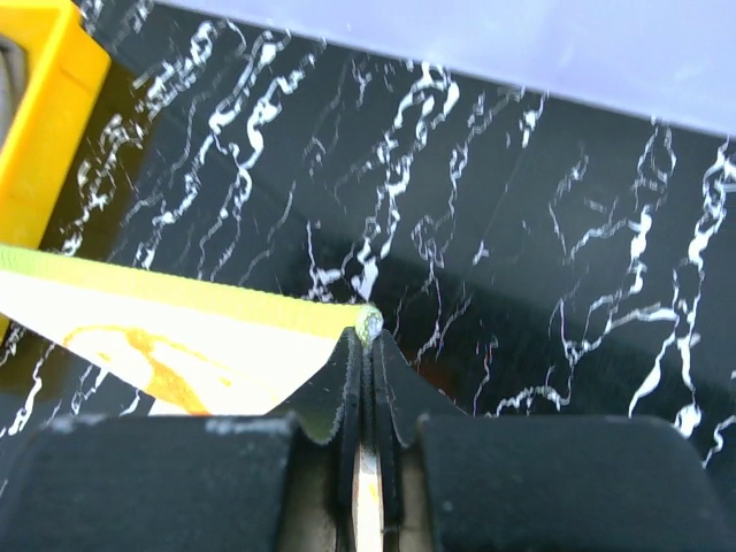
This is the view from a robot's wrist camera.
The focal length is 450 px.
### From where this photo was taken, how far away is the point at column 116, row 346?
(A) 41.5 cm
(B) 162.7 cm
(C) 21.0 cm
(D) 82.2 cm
C

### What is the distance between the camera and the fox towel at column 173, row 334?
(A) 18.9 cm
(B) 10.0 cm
A

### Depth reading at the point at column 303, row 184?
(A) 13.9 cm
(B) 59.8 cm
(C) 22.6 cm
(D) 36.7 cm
D

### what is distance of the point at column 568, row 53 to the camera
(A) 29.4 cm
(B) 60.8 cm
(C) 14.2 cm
A

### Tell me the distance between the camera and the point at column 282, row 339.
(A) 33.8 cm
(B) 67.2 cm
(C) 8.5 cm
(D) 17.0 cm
D

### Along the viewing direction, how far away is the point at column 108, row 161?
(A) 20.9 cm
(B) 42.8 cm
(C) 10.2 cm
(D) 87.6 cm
B

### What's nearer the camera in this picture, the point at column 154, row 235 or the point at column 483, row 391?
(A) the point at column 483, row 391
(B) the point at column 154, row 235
A

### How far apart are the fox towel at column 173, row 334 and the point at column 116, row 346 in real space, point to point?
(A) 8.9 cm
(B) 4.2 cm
B

